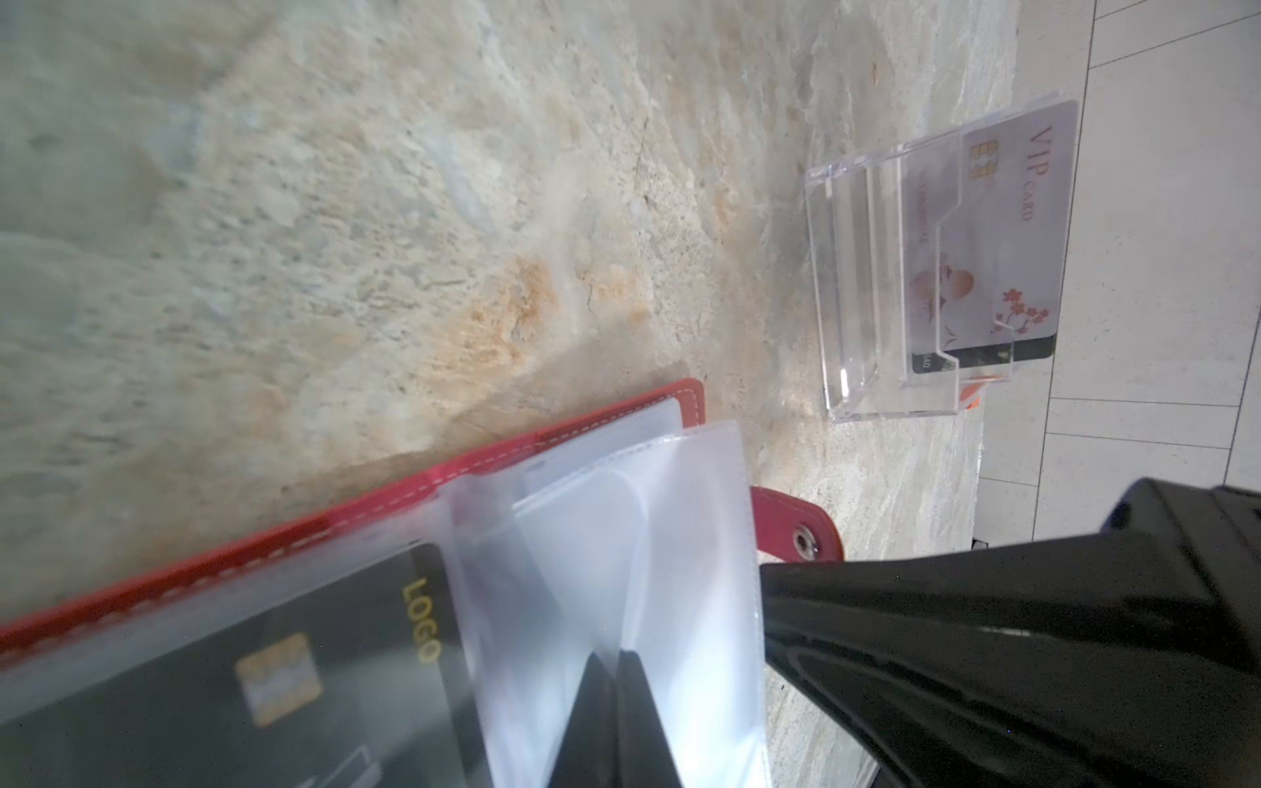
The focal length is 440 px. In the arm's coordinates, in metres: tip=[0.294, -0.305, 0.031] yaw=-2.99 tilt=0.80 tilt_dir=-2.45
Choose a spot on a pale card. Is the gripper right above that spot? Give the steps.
Pale card: at (989, 225)
Spot straight below the gripper: (567, 644)
Gap right in the picture: about 0.184 m
Gap up in the picture: about 0.118 m
Picture right, in the arm's axes = (cos(yaw), sin(yaw)) = (cos(-2.99), sin(-2.99)) = (-0.989, -0.151)
Picture up, in the arm's axes = (-sin(yaw), cos(yaw)) = (0.151, -0.989)
Move = gap right * picture right + gap up * picture up = 0.184 * (-0.989, -0.151) + 0.118 * (0.151, -0.989) = (-0.164, -0.144) m
New position = tip + move = (0.294, -0.305) + (-0.164, -0.144) = (0.130, -0.449) m
Distance to move = sqrt((-0.164)^2 + (-0.144)^2) = 0.218 m
Lined up (within 0.02 m)? 0.218 >= 0.02, so no
